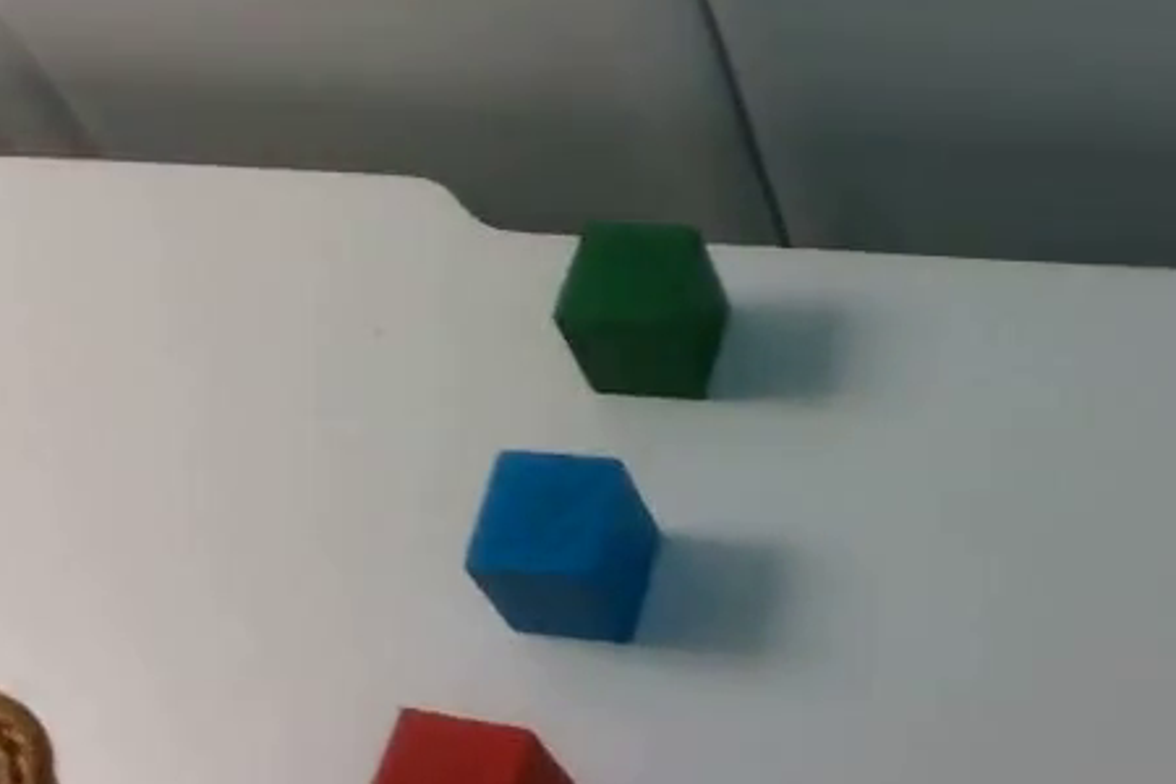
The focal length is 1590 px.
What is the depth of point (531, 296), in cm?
69.9
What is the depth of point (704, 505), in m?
0.61
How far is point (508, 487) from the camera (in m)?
0.56
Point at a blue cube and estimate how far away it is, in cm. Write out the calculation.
Location: (563, 550)
Edges: (553, 633), (572, 456)
Size in the image = sqrt((572 - 553)^2 + (633 - 456)^2) = 178 px
Actual size: about 6.7 cm
Depth = focal length * actual size / size in the image = 1590 * 6.7 / 178 = 59.8 cm
